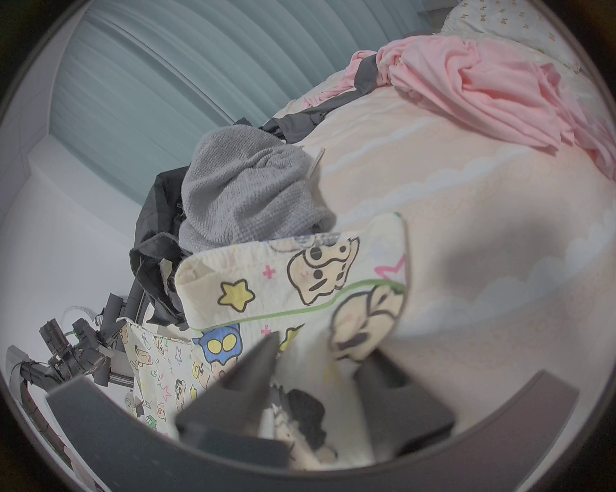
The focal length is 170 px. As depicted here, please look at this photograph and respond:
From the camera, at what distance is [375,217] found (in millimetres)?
102

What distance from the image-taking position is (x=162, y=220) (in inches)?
7.81

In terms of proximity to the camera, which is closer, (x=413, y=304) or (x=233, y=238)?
(x=413, y=304)

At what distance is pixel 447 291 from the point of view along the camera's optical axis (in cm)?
5.8

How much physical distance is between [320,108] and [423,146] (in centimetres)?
25.8

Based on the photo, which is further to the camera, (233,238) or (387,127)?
(387,127)

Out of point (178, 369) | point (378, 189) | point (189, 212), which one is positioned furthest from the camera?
point (178, 369)

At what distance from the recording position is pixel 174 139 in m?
1.015

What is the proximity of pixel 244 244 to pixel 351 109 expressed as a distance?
0.267m

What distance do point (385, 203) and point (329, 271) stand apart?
6.2 cm

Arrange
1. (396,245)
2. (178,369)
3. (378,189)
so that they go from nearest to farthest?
1. (396,245)
2. (378,189)
3. (178,369)

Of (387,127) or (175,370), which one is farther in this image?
(175,370)

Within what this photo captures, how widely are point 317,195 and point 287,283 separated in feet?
0.276

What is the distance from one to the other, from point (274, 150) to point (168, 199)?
0.209m

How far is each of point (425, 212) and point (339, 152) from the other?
126 millimetres

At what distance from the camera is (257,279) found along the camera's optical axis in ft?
0.403

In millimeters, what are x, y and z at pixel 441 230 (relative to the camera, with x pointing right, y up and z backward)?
(70, 8, -71)

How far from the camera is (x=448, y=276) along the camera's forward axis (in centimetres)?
6.0

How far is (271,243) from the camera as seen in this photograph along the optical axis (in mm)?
113

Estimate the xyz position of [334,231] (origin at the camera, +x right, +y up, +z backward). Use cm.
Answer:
(2.0, 1.1, -11.8)

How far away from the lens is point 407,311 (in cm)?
6.6

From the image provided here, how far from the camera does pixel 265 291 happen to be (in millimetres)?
125

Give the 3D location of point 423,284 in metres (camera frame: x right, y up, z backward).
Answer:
(0.054, -0.018, -0.066)
